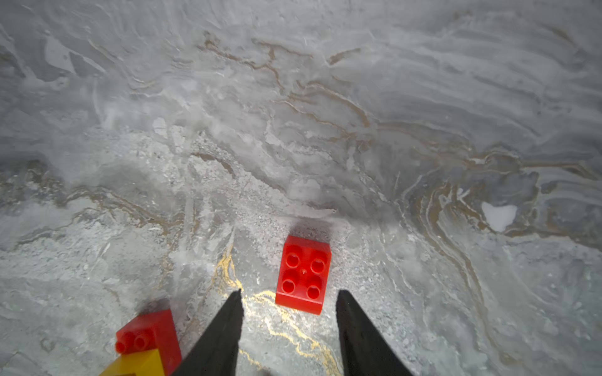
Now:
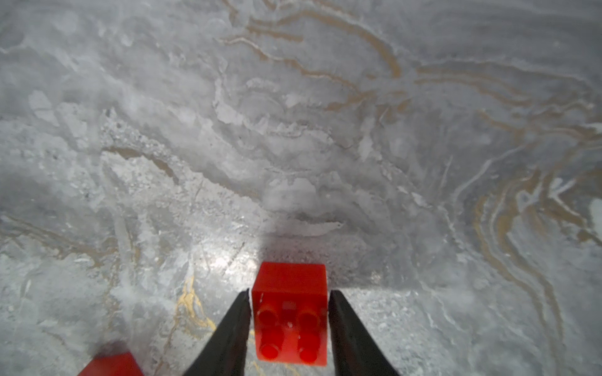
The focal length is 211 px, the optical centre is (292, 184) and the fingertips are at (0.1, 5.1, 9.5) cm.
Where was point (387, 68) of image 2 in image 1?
[362, 122]
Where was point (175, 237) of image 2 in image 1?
[225, 214]
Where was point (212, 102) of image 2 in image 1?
[264, 132]
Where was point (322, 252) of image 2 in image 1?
[322, 229]
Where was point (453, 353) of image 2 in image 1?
[412, 314]
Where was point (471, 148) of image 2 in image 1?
[409, 167]
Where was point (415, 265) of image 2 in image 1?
[382, 241]
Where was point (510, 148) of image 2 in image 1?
[431, 169]
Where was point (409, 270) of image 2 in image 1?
[379, 245]
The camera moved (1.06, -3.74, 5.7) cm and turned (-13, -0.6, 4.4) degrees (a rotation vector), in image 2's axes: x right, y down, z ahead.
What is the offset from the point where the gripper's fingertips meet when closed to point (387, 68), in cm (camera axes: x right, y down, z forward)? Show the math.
In image 1: (362, 122)
Lens distortion: small
Corrected for the turn = (362, 122) rotated by (13, 0.6, -4.4) degrees = (364, 59)
Disparity in x = 364 - 387 = -23 px
Pixels from centre = 364 - 292 = 72 px
Depth = (focal length × move right - pixels from centre × move ahead) / disparity = (211 × 1.06 - 72 × 5.7) / (-23) = (223.66 - 410.4) / (-23) = -186.74 / (-23) = 8.1 cm
Right of the camera ≈ 3.7 cm
Down from the camera ≈ -4.1 cm
From the fingertips = (right, down, depth) - fingertips = (3.7, -4.1, 8.1) - (0.1, 5.1, 9.5) = (3.6, -9.2, -1.4) cm
Would closing now pinch that exact spot? no
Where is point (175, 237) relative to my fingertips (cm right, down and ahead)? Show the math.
In image 1: (225, 214)
Lens distortion: small
Corrected for the turn = (225, 214) rotated by (13, 0.6, -4.4) degrees = (229, 171)
Disparity in y = 171 - 237 = -66 px
Pixels from centre = 171 - 184 = -13 px
Depth = (focal length × move down - pixels from centre × move ahead) / disparity = (211 × (-3.74) - (-13) × 5.7) / (-66) = (-789.14 - (-74.1)) / (-66) = -715.04 / (-66) = 10.8 cm
Right of the camera ≈ -6.0 cm
Down from the camera ≈ 2.5 cm
From the fingertips = (right, down, depth) - fingertips = (-6.0, 2.5, 10.8) - (0.1, 5.1, 9.5) = (-6.1, -2.6, 1.3) cm
Would closing now pinch that exact spot? no
